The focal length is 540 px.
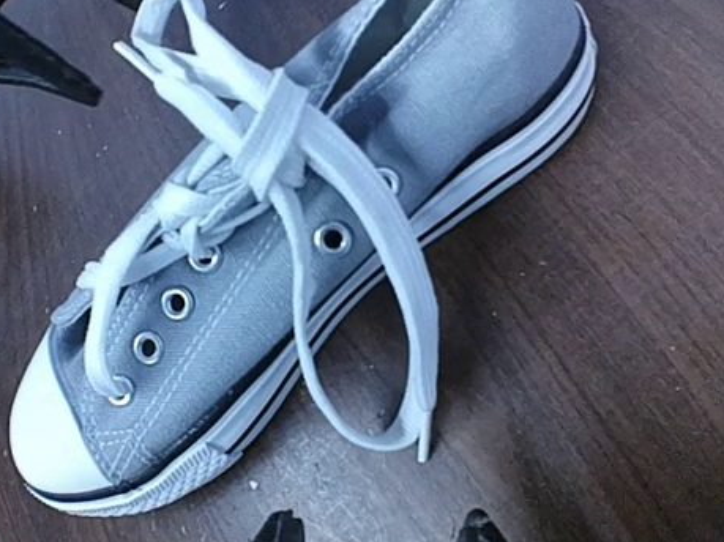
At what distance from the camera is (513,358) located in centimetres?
14.3

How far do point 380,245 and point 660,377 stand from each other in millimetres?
82

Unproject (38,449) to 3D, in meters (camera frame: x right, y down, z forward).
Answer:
(-0.110, 0.062, 0.154)

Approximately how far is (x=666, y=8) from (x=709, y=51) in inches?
0.88

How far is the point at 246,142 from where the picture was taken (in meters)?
0.102

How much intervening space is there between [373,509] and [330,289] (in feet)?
0.223

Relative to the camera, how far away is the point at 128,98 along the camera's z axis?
25.3 cm

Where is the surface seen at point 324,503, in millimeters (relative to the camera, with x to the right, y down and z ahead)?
(-12, 72, 154)

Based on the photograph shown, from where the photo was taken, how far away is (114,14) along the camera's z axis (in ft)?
0.957

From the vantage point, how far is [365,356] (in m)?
0.161

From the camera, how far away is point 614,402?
0.128 metres

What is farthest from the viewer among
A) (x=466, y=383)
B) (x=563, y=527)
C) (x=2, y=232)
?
(x=2, y=232)

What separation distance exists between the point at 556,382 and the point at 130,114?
0.760 ft

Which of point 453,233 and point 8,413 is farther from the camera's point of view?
point 8,413

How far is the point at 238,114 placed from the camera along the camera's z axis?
4.24 inches

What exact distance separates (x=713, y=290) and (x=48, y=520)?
280mm

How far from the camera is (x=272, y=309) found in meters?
0.136

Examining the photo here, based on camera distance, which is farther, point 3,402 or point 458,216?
point 3,402

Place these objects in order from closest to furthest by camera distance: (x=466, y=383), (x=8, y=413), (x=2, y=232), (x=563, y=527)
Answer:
(x=563, y=527), (x=466, y=383), (x=8, y=413), (x=2, y=232)

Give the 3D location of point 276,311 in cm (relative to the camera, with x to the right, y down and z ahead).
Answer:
(-2.2, 1.0, 13.6)

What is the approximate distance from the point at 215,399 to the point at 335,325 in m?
0.045

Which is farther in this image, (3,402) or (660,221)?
(3,402)

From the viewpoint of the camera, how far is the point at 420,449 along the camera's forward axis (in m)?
0.145
